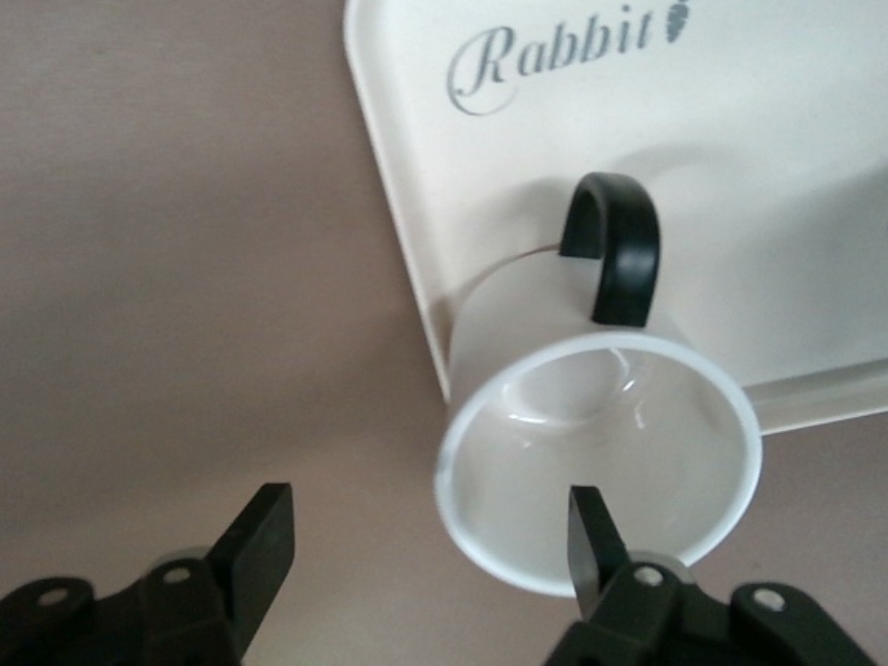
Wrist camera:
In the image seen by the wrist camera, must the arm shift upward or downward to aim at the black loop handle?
Move the hand up.
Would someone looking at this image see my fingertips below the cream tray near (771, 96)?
Yes.
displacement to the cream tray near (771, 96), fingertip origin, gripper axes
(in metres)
It's 0.12 meters right, 0.13 meters up and 0.06 meters forward.
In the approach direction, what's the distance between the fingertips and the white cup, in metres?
The white cup is 0.08 meters ahead.
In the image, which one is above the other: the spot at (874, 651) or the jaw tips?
In the image, the jaw tips are above the spot at (874, 651).
